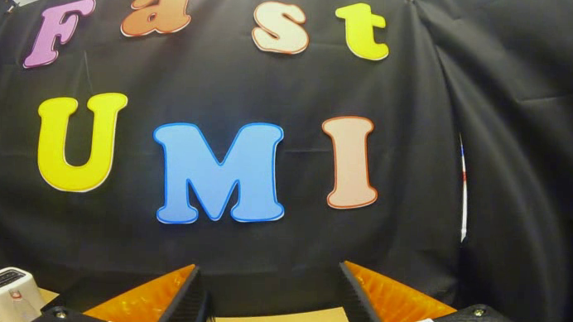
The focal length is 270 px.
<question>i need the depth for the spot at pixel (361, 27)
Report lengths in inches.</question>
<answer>33.4 in</answer>
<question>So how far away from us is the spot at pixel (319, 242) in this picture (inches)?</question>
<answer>28.5 in</answer>
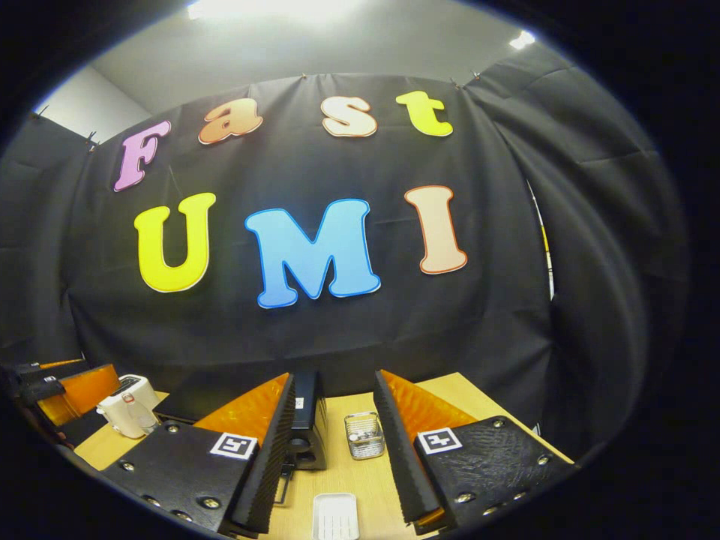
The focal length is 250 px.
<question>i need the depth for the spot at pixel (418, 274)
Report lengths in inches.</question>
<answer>27.0 in</answer>
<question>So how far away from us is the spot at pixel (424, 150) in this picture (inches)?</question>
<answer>28.1 in</answer>
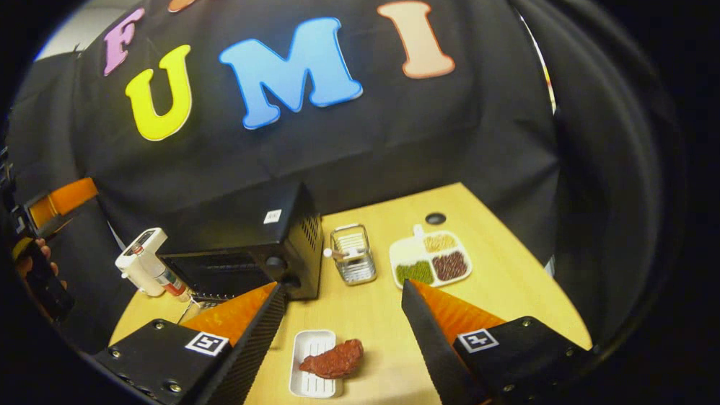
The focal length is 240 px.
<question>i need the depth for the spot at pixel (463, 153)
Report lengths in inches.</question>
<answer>25.5 in</answer>
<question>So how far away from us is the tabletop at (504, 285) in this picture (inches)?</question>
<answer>13.3 in</answer>
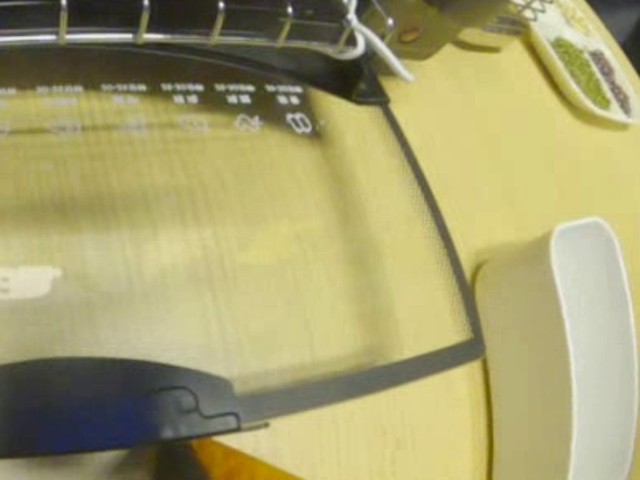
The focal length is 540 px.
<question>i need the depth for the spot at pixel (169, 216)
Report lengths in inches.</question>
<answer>6.9 in</answer>
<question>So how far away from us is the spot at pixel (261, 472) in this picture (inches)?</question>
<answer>5.0 in</answer>
